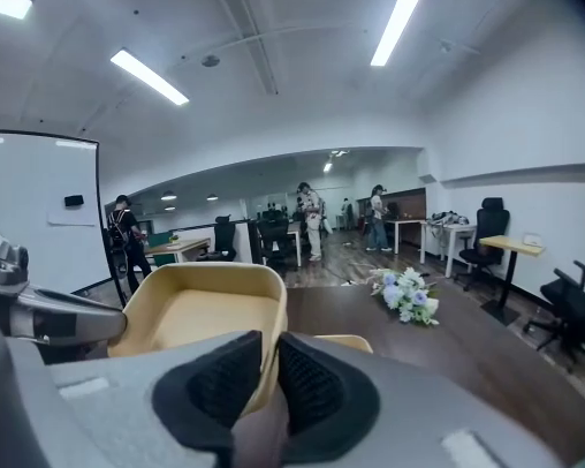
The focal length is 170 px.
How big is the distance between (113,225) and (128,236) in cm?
29.4

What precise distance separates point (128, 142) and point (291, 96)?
410.6 cm

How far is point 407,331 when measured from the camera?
37.9cm

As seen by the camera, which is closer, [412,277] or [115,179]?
[412,277]

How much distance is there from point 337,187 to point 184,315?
6.268 m

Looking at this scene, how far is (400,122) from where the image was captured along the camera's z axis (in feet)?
9.139

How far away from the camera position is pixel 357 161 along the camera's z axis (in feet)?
18.782

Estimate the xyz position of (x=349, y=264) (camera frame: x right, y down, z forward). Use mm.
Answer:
(1102, 573, 3277)

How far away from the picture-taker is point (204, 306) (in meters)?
0.150

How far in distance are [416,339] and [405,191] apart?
15.705 ft

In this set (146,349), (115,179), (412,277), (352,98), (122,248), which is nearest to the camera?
(146,349)

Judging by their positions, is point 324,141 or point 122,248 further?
point 324,141

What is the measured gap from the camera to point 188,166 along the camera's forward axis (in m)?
3.156

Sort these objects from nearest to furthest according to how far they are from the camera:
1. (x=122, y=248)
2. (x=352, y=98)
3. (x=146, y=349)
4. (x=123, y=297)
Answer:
(x=146, y=349)
(x=123, y=297)
(x=122, y=248)
(x=352, y=98)

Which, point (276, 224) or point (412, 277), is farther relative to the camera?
point (276, 224)

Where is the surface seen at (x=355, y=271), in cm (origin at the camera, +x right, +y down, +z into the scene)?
(108.0, 62.5, 288.8)

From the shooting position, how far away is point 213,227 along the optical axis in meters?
3.229

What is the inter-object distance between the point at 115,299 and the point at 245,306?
390.9 cm

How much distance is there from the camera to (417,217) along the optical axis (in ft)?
12.377

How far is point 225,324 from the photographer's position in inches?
5.41

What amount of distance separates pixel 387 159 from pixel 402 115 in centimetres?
202.0

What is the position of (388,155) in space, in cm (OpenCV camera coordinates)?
(275.5, -225.5, 456.2)

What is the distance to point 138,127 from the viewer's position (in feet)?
9.291
